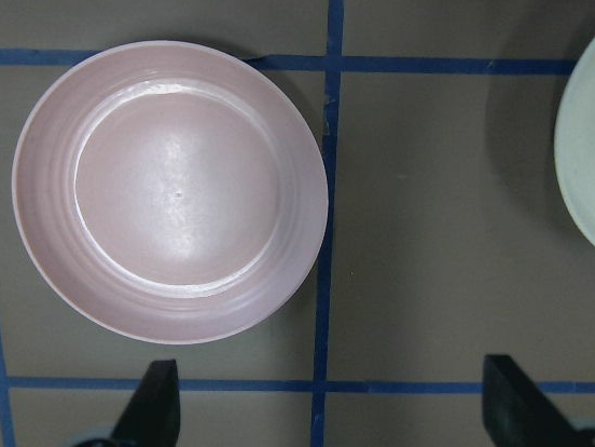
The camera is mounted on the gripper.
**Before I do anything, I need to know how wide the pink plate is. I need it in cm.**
It's about 20.5 centimetres across.

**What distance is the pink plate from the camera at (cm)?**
34.3 centimetres from the camera.

